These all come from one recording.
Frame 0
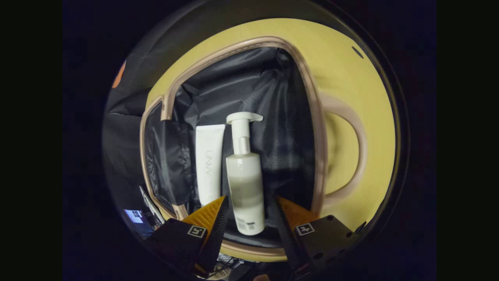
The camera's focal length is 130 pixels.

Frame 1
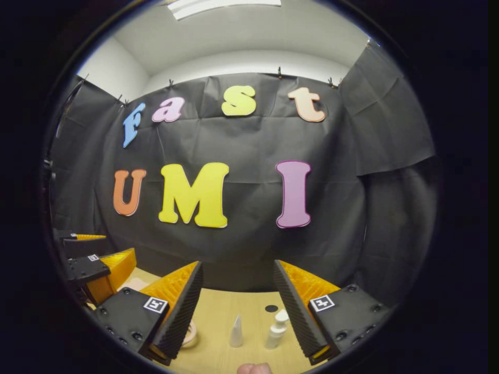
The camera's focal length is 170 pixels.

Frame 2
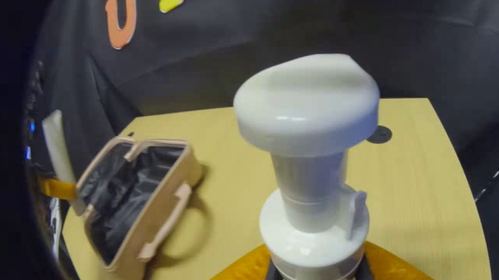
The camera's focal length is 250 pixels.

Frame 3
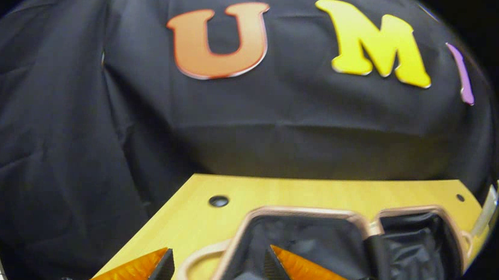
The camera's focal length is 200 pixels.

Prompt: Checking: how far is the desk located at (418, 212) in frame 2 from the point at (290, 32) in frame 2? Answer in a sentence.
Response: The distance is about 53.7 centimeters.

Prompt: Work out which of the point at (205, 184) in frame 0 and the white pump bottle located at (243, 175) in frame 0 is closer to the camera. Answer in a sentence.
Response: The closer one is the white pump bottle located at (243, 175) in frame 0.

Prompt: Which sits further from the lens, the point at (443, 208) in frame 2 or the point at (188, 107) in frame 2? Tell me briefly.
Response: the point at (188, 107) in frame 2

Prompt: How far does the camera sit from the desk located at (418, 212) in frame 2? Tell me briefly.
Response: Close to 29.3 centimeters.

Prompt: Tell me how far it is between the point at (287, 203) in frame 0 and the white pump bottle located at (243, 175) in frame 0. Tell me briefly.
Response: Roughly 5.6 centimeters.

